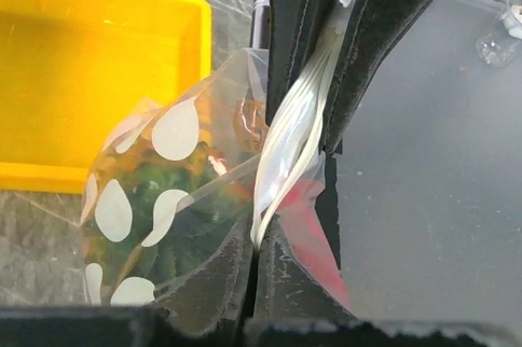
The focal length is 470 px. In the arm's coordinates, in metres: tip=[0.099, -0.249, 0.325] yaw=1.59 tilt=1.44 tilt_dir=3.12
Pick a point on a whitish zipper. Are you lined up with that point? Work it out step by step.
Whitish zipper: at (289, 142)
Going straight down, the gripper lands at: (262, 226)
Error right in the image: about -0.003 m
Error up in the image: about 0.005 m
Image right, in the arm's axes = (cos(yaw), sin(yaw)) = (cos(1.59), sin(1.59)) = (-0.019, 1.000)
Image up, in the arm's axes = (-sin(yaw), cos(yaw)) = (-1.000, -0.019)
Move = error right * image right + error up * image up = -0.003 * (-0.019, 1.000) + 0.005 * (-1.000, -0.019) = (-0.005, -0.003) m
Goal = tip + move = (0.099, -0.249) + (-0.005, -0.003) = (0.094, -0.252) m
Length of the move = sqrt((-0.005)^2 + (-0.003)^2) = 0.006 m
Lined up (within 0.02 m)? 0.006 < 0.02, so yes
